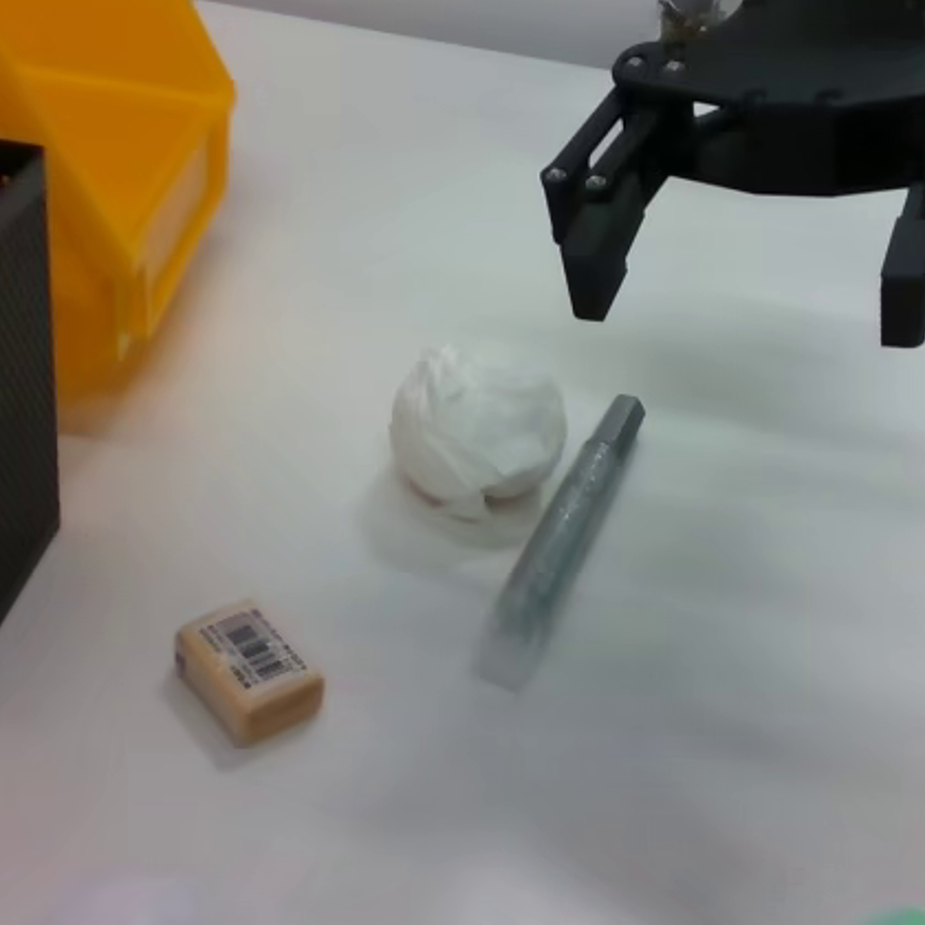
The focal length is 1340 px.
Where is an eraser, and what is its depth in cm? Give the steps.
Location: (238, 661)
Edges: (203, 619), (294, 725)
Size in the image = sqrt((294 - 203)^2 + (725 - 619)^2) = 140 px
Physical size: about 3.4 cm
Distance from the camera = focal length * physical size / size in the image = 1340 * 3.4 / 140 = 32.5 cm
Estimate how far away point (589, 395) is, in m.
0.451
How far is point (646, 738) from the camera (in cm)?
32.3
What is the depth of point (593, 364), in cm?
46.7
